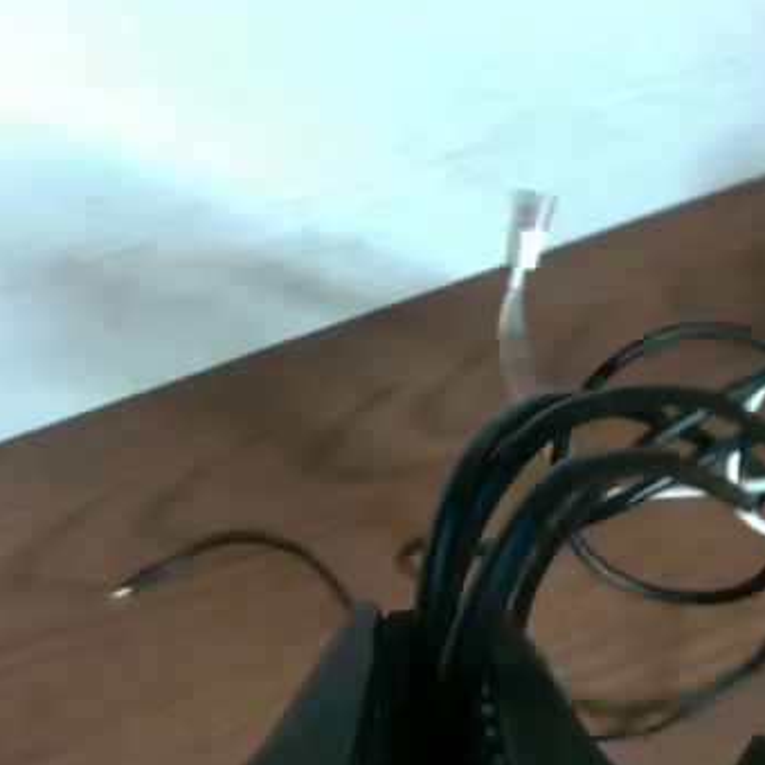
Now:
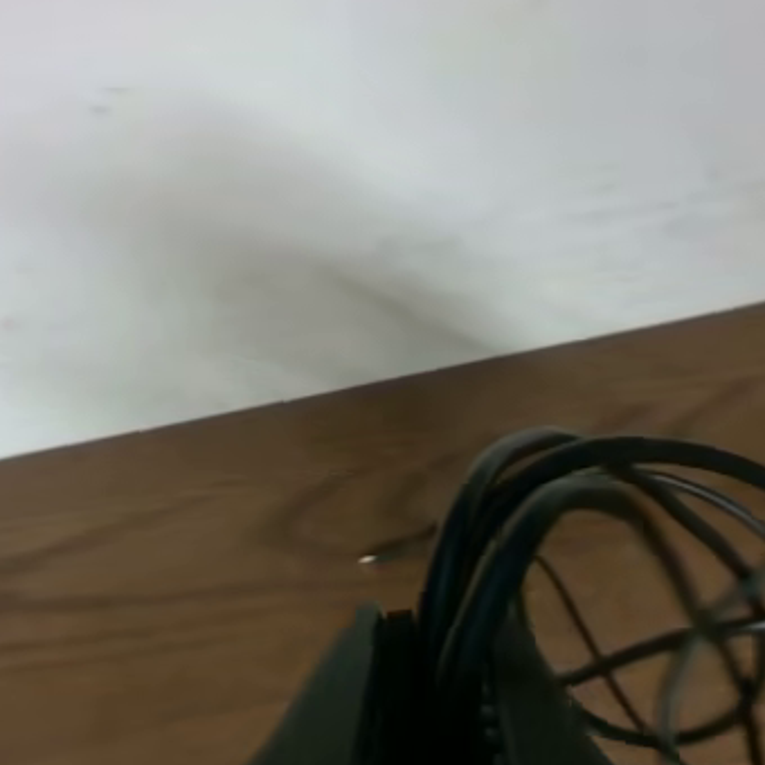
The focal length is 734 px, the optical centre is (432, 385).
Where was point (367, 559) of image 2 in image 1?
[123, 591]
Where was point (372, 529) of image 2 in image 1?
[127, 557]
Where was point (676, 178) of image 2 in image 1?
[374, 155]
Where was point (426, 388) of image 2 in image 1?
[172, 398]
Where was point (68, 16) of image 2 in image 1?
out of view
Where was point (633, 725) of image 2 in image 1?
hidden
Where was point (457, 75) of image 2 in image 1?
[89, 68]
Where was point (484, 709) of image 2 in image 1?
on the gripper
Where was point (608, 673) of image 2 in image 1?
hidden
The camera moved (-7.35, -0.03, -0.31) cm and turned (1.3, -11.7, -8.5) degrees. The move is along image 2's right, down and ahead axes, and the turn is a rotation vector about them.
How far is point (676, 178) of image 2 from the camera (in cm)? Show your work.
Same point in image 1: (374, 155)
Lens distortion: small
With the camera's turn undone = (374, 155) rotated by (-1.3, 11.7, 8.5) degrees = (558, 176)
Disparity in x = 558 - 676 = -118 px
Pixels from centre = 558 - 432 = 126 px
Depth = (focal length · move right - pixels from centre · move ahead) / disparity = (734 · (-7.35) - 126 · (-0.31)) / (-118) = (-5394.9 - (-39.06)) / (-118) = -5355.84 / (-118) = 45.4 cm
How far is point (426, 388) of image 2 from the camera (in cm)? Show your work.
Same point in image 1: (172, 398)
Lens distortion: small
With the camera's turn undone = (172, 398) rotated by (-1.3, 11.7, 8.5) degrees = (331, 388)
Disparity in x = 331 - 426 = -95 px
Pixels from centre = 331 - 432 = -101 px
Depth = (focal length · move right - pixels from centre · move ahead) / disparity = (734 · (-7.35) - (-101) · (-0.31)) / (-95) = (-5394.9 - 31.31) / (-95) = -5426.21 / (-95) = 57.1 cm
